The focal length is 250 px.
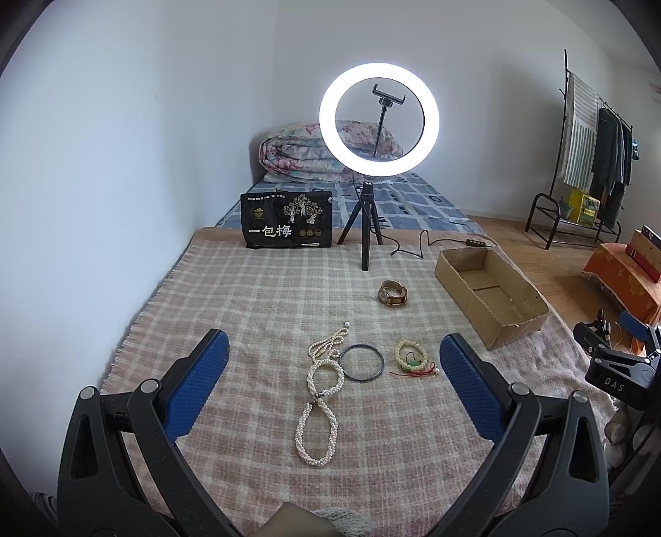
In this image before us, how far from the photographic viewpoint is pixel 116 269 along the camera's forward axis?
354 millimetres

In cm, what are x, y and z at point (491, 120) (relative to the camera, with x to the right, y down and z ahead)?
(123.3, -108.5, 145.3)

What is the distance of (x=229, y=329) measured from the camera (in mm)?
407

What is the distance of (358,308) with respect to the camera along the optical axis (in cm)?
47.6

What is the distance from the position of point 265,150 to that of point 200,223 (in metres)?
0.614

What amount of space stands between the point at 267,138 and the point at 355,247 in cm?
81.3

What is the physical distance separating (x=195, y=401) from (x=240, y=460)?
256 mm

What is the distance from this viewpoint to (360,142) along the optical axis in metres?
1.161

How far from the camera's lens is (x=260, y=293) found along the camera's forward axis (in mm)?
499

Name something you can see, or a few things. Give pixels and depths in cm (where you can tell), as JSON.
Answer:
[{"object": "black snack bag", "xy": [287, 221], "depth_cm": 63.4}, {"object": "dark bangle", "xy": [362, 362]}, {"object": "long white pearl necklace", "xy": [320, 397]}, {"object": "plaid blanket", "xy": [256, 298], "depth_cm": 48.8}, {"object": "tripod", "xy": [378, 120]}, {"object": "brown-strap watch", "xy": [393, 293], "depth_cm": 51.6}]

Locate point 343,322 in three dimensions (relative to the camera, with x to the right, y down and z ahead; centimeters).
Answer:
(2.1, 11.0, 44.8)

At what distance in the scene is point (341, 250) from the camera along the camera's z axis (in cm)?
66.1

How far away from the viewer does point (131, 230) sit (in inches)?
15.74

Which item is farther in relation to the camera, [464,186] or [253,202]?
[464,186]

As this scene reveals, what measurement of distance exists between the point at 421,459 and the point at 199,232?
2.492 feet

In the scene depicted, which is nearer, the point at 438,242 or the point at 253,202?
the point at 253,202

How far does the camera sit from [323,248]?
0.666 m

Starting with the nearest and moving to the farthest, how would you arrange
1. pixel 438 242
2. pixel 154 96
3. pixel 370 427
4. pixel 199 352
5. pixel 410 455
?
pixel 199 352, pixel 410 455, pixel 370 427, pixel 154 96, pixel 438 242
